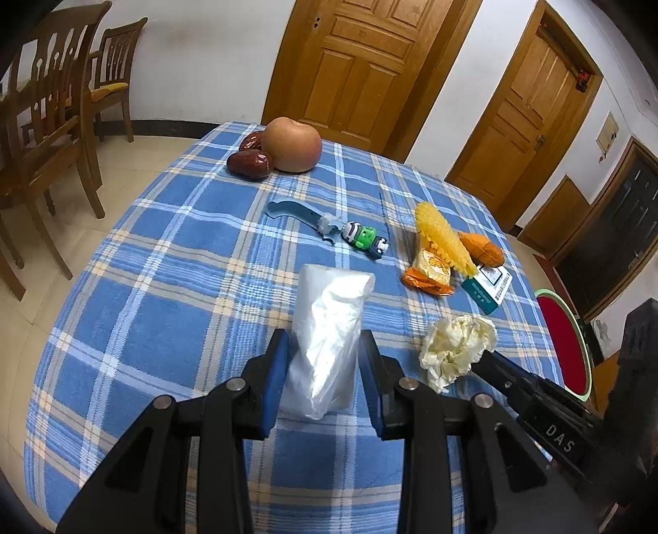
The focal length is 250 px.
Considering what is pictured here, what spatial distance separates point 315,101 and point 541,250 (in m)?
2.752

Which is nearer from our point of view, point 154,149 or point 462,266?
point 462,266

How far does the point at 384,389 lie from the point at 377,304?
12.9 cm

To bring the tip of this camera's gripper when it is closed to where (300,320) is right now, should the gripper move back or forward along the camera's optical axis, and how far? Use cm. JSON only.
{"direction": "back", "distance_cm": 2.6}

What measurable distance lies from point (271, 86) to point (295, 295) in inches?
59.02

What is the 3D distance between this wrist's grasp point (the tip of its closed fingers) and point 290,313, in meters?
0.047

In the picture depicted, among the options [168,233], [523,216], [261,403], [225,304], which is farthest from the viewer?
[523,216]

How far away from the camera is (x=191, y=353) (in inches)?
5.20

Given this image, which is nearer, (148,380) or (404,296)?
(148,380)

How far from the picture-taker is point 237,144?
0.312m

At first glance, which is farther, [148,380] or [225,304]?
[225,304]

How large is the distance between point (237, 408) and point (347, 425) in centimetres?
9.2

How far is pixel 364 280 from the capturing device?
10.9cm

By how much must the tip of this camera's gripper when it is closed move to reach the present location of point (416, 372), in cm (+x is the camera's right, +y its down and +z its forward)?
(6.7, 3.9, 3.8)

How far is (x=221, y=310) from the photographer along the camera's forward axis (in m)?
0.157

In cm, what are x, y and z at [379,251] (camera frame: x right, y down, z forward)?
(4.8, -1.8, 22.7)

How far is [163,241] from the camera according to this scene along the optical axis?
6.91 inches

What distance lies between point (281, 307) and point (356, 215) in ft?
0.481

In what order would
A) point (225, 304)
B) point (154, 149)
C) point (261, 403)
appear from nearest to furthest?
point (261, 403) → point (225, 304) → point (154, 149)

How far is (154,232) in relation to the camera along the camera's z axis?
7.01 inches

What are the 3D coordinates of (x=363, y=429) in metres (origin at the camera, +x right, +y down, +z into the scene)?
(0.023, 0.096, 0.132)

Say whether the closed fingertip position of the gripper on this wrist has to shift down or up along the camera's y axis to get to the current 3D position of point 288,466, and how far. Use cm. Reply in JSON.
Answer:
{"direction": "down", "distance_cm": 7.1}

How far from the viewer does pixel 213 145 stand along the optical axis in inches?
11.60

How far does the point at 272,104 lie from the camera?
1.293 metres

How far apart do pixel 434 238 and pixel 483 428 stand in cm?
19.9

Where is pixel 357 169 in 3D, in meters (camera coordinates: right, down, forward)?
(0.046, -0.150, 0.349)

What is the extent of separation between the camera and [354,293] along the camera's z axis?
0.105 metres
